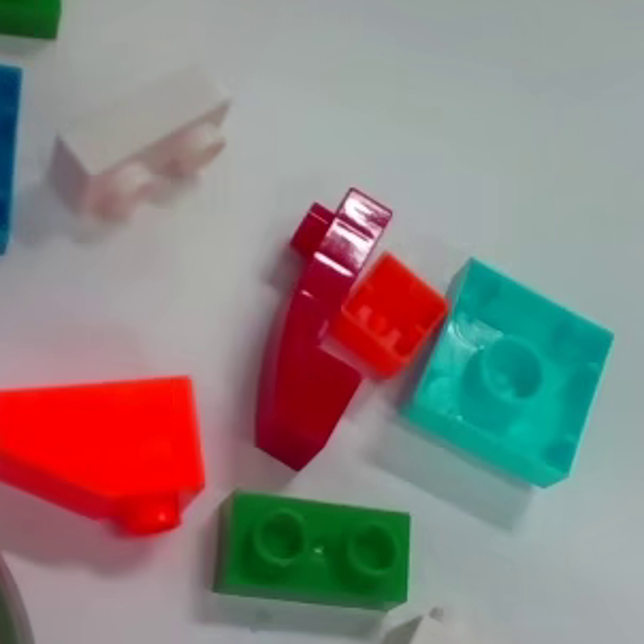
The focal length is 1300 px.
Would pulling the white block near (150,141) to the left bring it closer to the centre of the photo? no
Of right or left, which half of the picture contains the white block near (150,141)? left
